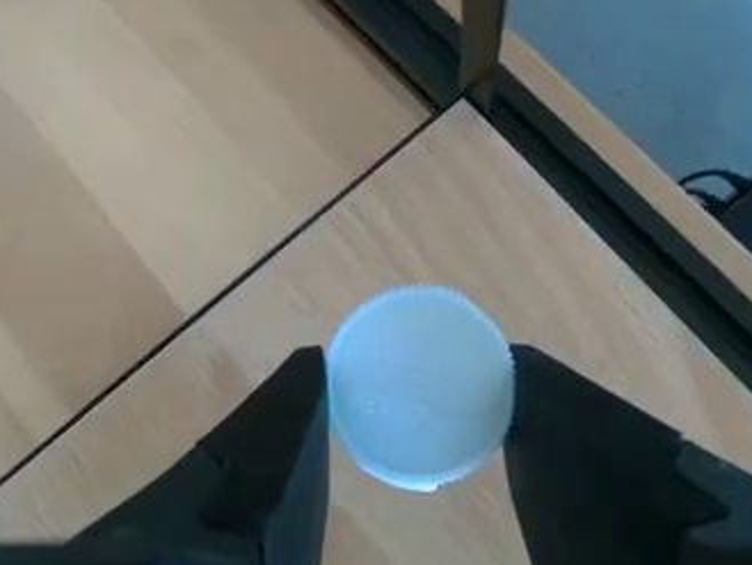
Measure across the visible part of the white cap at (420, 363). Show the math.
True size ≈ 2.7 cm
Edge pixels: (420, 287), (420, 490)
Size in pixels = 490 − 287 = 203 px
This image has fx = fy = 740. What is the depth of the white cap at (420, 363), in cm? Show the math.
Depth = focal length × true size / size in pixels = 740 × 2.7 / 203 = 9.8 cm
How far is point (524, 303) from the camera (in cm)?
16.5
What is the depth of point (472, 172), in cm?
17.0
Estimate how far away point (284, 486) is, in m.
0.064
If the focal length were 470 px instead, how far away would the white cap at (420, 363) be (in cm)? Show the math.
Depth = focal length × true size / size in pixels = 470 × 2.7 / 203 = 6.3 cm
